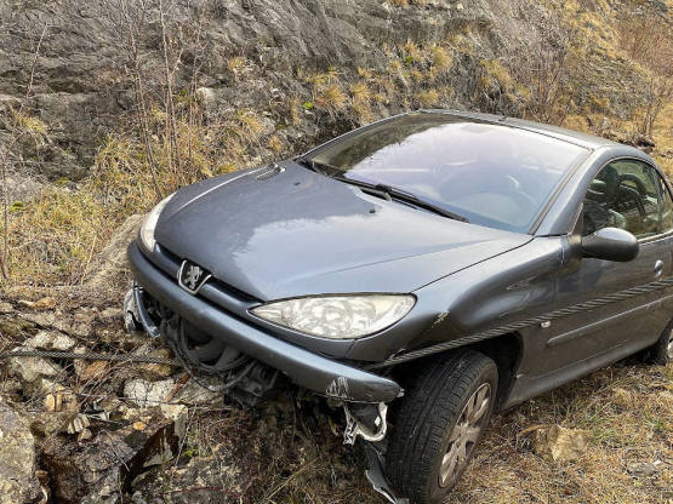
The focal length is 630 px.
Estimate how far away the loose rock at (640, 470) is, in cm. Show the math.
Edges: (626, 469), (657, 469)
Real span ≈ 15.7 cm
Apparent span = 657 - 626 = 31 px
Distance = focal length · real span / apparent span = 630 · 15.7 / 31 = 319.1 cm
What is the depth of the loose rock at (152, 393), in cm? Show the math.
Edges: (123, 390), (174, 389)
Real span ≈ 21.2 cm
Apparent span = √((174 - 123)² + (390 - 389)²) = 51 px
Distance = focal length · real span / apparent span = 630 · 21.2 / 51 = 261.9 cm
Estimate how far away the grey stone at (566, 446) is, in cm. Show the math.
Edges: (534, 440), (587, 449)
Real span ≈ 26.9 cm
Apparent span = √((587 - 534)² + (449 - 440)²) = 54 px
Distance = focal length · real span / apparent span = 630 · 26.9 / 54 = 313.8 cm
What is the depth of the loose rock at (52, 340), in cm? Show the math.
Edges: (25, 341), (76, 344)
Real span ≈ 22.9 cm
Apparent span = √((76 - 25)² + (344 - 341)²) = 51 px
Distance = focal length · real span / apparent span = 630 · 22.9 / 51 = 282.9 cm
